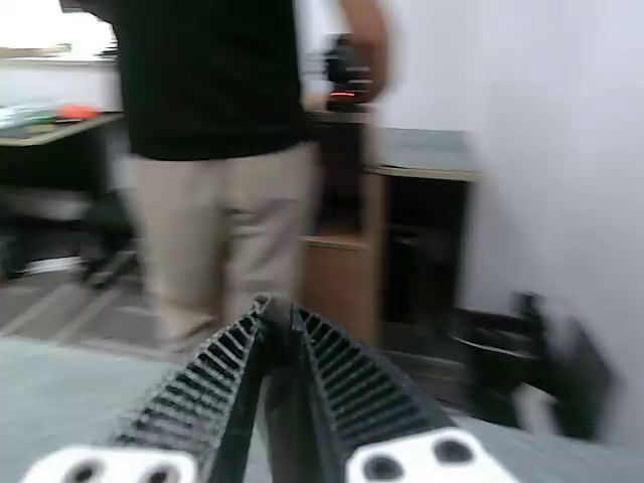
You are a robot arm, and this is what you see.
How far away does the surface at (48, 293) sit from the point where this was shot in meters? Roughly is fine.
1.9
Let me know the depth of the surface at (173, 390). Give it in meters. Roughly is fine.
0.1
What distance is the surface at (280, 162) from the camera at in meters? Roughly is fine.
0.7
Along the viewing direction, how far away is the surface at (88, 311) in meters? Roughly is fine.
1.8
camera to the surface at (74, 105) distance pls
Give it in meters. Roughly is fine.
2.0
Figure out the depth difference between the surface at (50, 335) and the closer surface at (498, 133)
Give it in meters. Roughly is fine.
0.5
